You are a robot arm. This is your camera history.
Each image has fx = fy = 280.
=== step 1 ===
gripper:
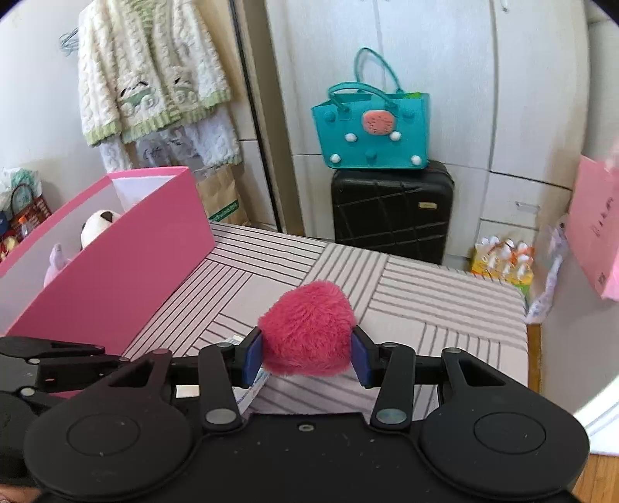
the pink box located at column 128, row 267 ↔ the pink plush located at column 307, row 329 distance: 8 in
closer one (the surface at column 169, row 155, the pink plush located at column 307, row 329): the pink plush located at column 307, row 329
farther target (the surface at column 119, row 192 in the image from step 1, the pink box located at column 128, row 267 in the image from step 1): the surface at column 119, row 192 in the image from step 1
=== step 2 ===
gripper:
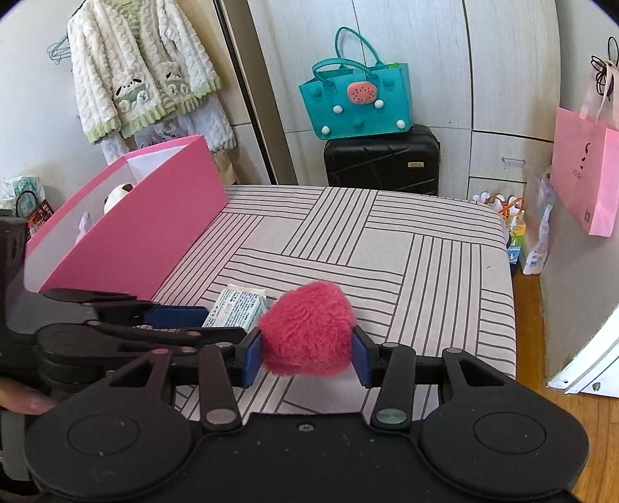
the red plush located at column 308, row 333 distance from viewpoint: 5 in
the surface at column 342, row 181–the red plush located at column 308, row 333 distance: 31 in
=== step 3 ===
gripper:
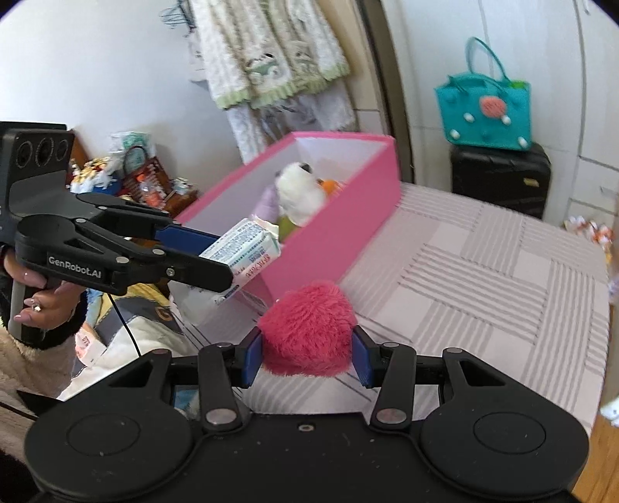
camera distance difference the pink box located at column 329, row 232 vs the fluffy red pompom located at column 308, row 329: 7 in
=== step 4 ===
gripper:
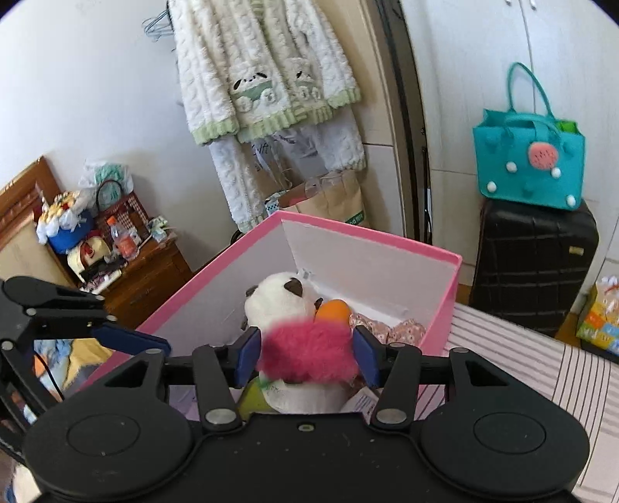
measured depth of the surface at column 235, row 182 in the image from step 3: 17 in
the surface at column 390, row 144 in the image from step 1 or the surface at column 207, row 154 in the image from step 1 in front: the surface at column 390, row 144 in the image from step 1
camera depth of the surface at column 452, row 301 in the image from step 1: 9 in
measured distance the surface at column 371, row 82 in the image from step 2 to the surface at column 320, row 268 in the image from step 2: 26 in
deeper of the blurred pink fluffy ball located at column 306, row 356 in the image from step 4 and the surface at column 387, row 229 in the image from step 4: the surface at column 387, row 229 in the image from step 4
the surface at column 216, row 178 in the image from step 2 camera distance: 14 in
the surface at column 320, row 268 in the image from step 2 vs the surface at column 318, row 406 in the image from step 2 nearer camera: the surface at column 318, row 406 in the image from step 2
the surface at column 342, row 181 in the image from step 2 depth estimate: 34 in
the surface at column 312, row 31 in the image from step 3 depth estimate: 33 in
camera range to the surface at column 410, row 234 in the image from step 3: 15 in
